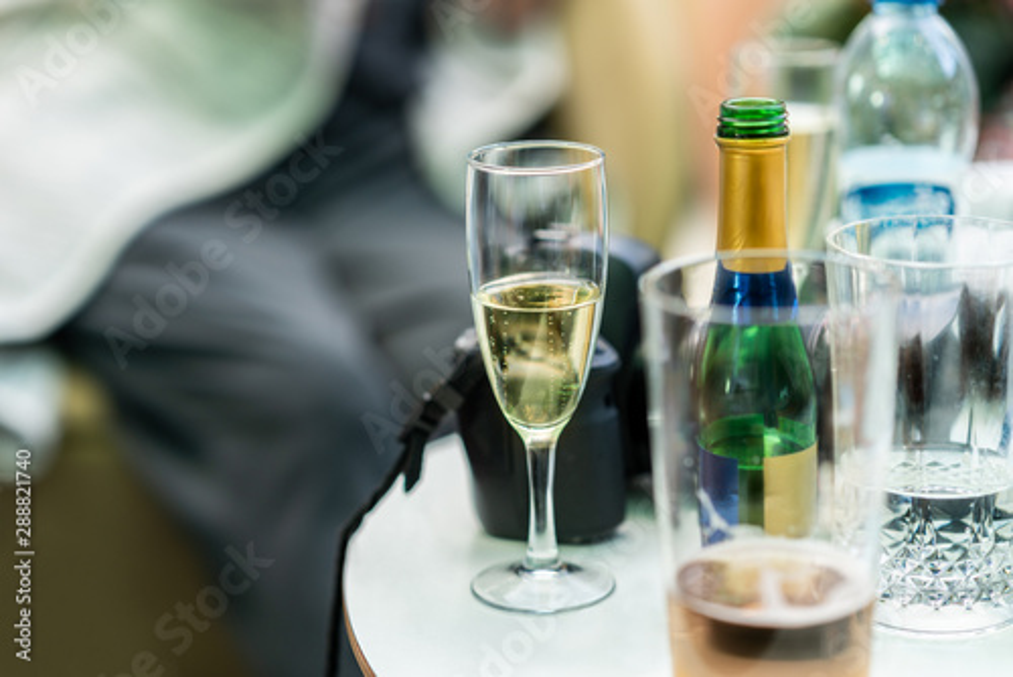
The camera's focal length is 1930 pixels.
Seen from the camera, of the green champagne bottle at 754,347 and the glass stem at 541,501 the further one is the glass stem.
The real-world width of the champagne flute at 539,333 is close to 0.05 metres.
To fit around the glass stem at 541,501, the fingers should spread 0.01 metres.
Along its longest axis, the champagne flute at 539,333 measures 0.19 metres.
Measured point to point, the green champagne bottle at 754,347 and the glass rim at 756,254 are 0.05 metres apart.
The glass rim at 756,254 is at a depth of 0.70 metres.
